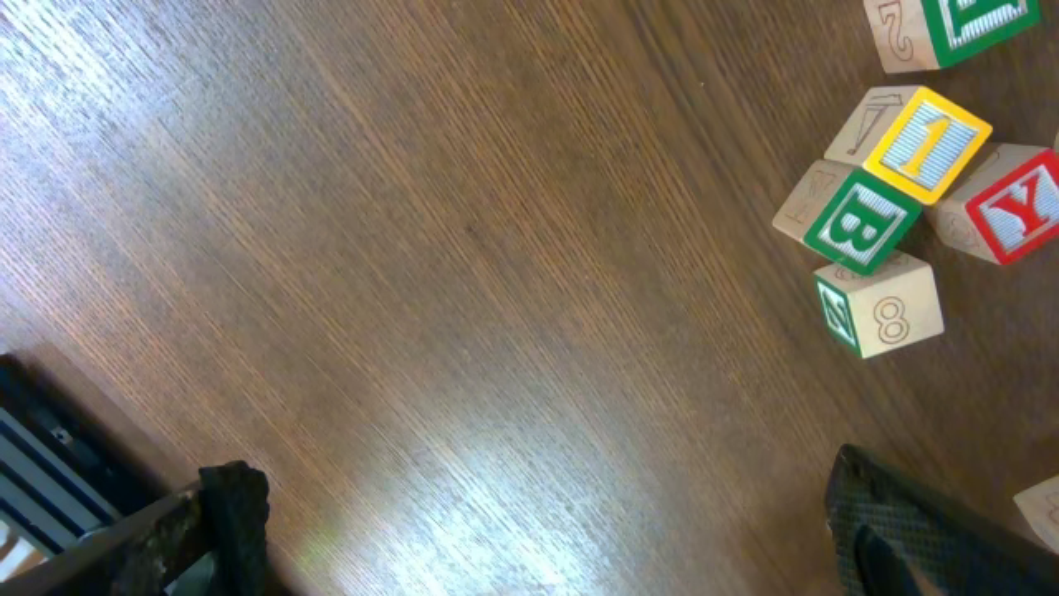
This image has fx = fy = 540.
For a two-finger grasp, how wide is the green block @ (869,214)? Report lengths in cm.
To grasp the green block @ (869,214), the gripper must open about 2.9 cm.
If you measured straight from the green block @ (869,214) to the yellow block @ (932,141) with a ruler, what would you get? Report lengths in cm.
A straight line from the green block @ (869,214) to the yellow block @ (932,141) would be 2.9 cm long.
